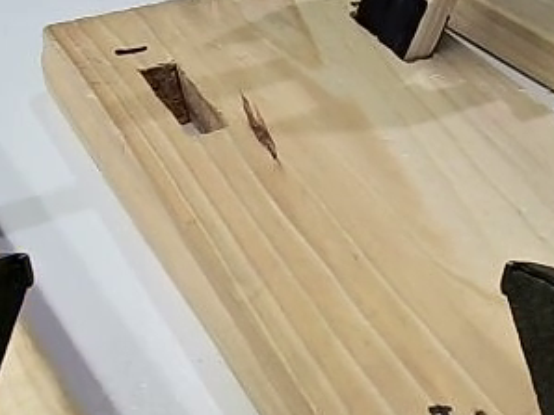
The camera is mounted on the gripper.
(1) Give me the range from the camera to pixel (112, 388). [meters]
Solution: 0.140 m, roughly.
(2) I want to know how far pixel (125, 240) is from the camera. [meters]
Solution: The depth is 0.170 m.
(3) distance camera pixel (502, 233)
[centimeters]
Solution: 16.2 cm from the camera.
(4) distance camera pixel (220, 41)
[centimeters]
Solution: Roughly 20.2 cm.
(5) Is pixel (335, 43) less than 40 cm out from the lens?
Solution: yes
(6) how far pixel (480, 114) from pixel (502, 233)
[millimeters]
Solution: That's roughly 54 mm.
